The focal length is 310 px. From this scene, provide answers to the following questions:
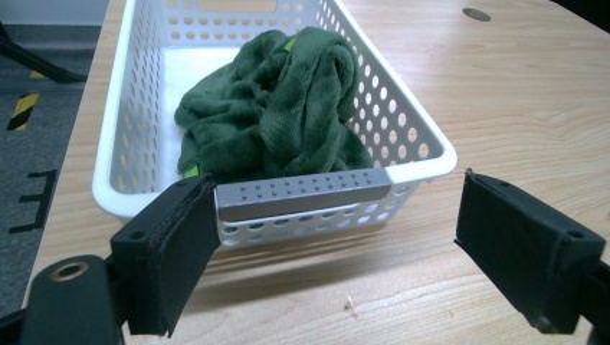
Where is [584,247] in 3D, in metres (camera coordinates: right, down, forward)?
(0.056, 0.015, 0.062)

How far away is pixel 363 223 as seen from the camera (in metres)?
0.209

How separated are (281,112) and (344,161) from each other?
0.068 m

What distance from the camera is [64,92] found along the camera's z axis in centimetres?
111.4

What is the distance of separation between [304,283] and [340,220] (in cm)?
4.4

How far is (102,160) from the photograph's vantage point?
13.3cm

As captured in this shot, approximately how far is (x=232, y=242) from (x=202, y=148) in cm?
6.2

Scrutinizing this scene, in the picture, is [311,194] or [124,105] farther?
[124,105]

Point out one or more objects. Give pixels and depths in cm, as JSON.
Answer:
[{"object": "grey strip", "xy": [302, 194], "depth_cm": 13.7}]

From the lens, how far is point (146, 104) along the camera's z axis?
0.212m

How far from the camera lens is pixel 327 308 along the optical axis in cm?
18.1

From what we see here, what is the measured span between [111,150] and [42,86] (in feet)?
4.403

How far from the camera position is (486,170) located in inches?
10.85

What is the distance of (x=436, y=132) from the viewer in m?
0.177

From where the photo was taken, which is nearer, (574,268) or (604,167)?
(574,268)

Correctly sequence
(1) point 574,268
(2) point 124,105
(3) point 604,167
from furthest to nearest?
(3) point 604,167 → (2) point 124,105 → (1) point 574,268

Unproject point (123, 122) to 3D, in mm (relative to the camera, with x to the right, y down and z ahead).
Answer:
(-93, -25, 158)

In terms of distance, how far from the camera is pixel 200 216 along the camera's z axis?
8.5 cm
